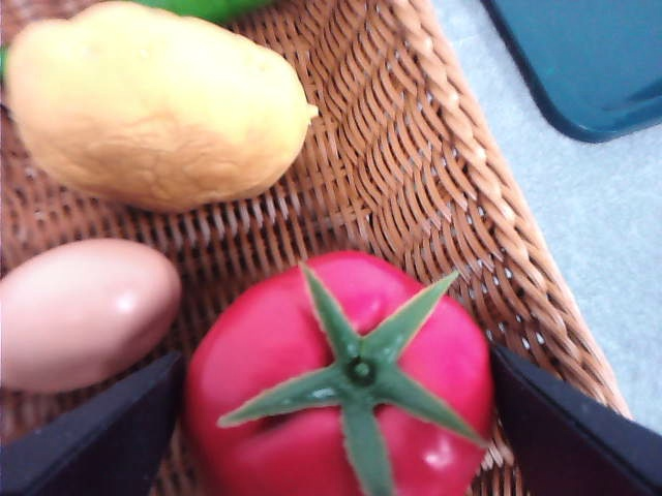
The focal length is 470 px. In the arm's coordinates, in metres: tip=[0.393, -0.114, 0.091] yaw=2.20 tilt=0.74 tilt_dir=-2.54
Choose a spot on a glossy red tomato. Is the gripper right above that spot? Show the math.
Glossy red tomato: at (260, 342)
Going straight down, the gripper lands at: (342, 361)
Error right in the image: about -0.019 m
Error up in the image: about 0.001 m
Image right, in the arm's axes = (cos(yaw), sin(yaw)) = (cos(2.20), sin(2.20)) = (-0.589, 0.808)
Image up, in the arm's axes = (-sin(yaw), cos(yaw)) = (-0.808, -0.589)
Move = error right * image right + error up * image up = -0.019 * (-0.589, 0.808) + 0.001 * (-0.808, -0.589) = (0.010, -0.016) m
New position = tip + move = (0.393, -0.114) + (0.010, -0.016) = (0.403, -0.130) m
Distance to move = sqrt(0.010^2 + (-0.016)^2) = 0.019 m
Lined up (within 0.02 m)? 0.019 < 0.02, so yes
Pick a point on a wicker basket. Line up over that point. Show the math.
Wicker basket: at (434, 186)
Going straight down, the gripper lands at: (342, 361)
Error right in the image: about 0.032 m
Error up in the image: about 0.059 m
Image right, in the arm's axes = (cos(yaw), sin(yaw)) = (cos(2.20), sin(2.20)) = (-0.589, 0.808)
Image up, in the arm's axes = (-sin(yaw), cos(yaw)) = (-0.808, -0.589)
Move = error right * image right + error up * image up = 0.032 * (-0.589, 0.808) + 0.059 * (-0.808, -0.589) = (-0.067, -0.009) m
New position = tip + move = (0.393, -0.114) + (-0.067, -0.009) = (0.326, -0.123) m
Distance to move = sqrt((-0.067)^2 + (-0.009)^2) = 0.068 m
Lined up before the move (within 0.02 m)? 0.068 >= 0.02, so no
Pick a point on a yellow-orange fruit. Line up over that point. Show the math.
Yellow-orange fruit: at (156, 103)
Going straight down, the gripper lands at: (342, 361)
Error right in the image: about -0.054 m
Error up in the image: about 0.072 m
Image right, in the arm's axes = (cos(yaw), sin(yaw)) = (cos(2.20), sin(2.20)) = (-0.589, 0.808)
Image up, in the arm's axes = (-sin(yaw), cos(yaw)) = (-0.808, -0.589)
Move = error right * image right + error up * image up = -0.054 * (-0.589, 0.808) + 0.072 * (-0.808, -0.589) = (-0.026, -0.086) m
New position = tip + move = (0.393, -0.114) + (-0.026, -0.086) = (0.367, -0.200) m
Distance to move = sqrt((-0.026)^2 + (-0.086)^2) = 0.090 m
Lined up before the move (within 0.02 m)? 0.090 >= 0.02, so no
